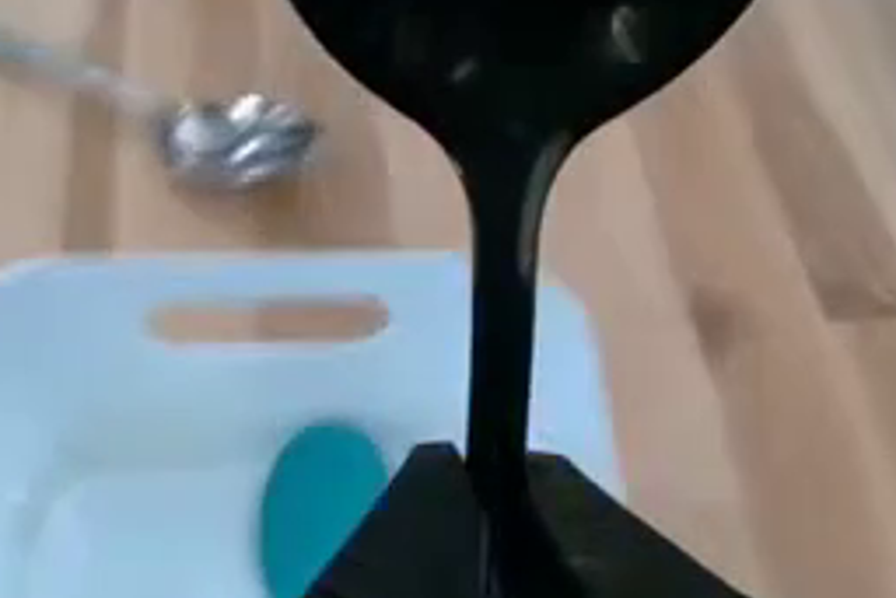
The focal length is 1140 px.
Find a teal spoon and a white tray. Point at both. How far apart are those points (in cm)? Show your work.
Teal spoon: pixel (330, 470), depth ≈ 29.4 cm
White tray: pixel (120, 428), depth ≈ 29.2 cm
Difference in the image plane ≈ 5.5 cm
Depth difference = 29.4 - 29.2 = 0.2 cm
Straight-line distance = √(difference in the image plane² + depth difference²) = √(5.5² + 0.2²) = 5.5 cm
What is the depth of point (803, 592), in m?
0.304
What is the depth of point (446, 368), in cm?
28.6
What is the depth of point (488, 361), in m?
0.099
